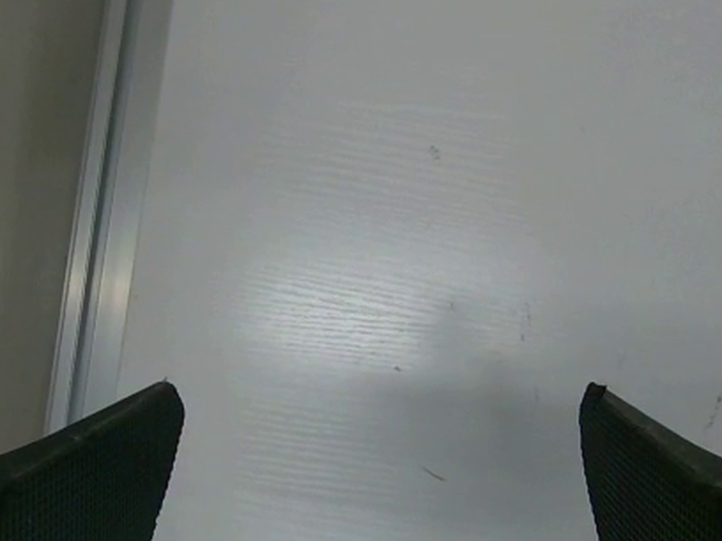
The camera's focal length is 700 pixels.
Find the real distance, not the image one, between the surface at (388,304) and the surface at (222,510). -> About 6 inches.
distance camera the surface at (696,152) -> About 14 inches.
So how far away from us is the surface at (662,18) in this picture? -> About 14 inches.
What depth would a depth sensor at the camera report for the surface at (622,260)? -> About 14 inches.
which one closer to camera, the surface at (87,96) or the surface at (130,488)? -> The surface at (130,488).
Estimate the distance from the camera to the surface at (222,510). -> About 14 inches.
